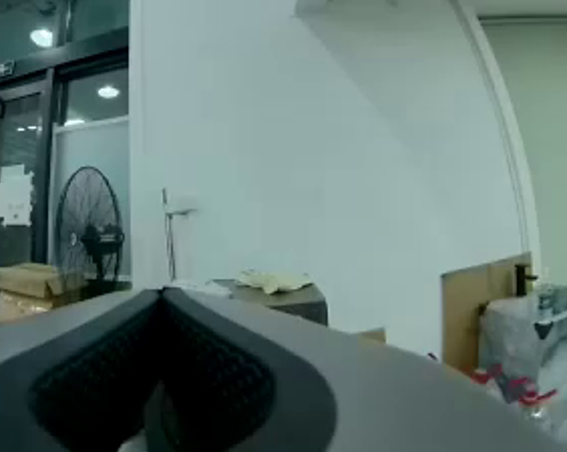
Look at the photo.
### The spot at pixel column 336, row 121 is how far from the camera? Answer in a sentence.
The camera is separated from the spot at pixel column 336, row 121 by 1.71 meters.

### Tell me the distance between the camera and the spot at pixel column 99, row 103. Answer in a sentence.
The spot at pixel column 99, row 103 has a depth from the camera of 1.96 meters.

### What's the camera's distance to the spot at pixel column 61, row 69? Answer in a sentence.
From the lens, the spot at pixel column 61, row 69 is about 1.81 meters away.

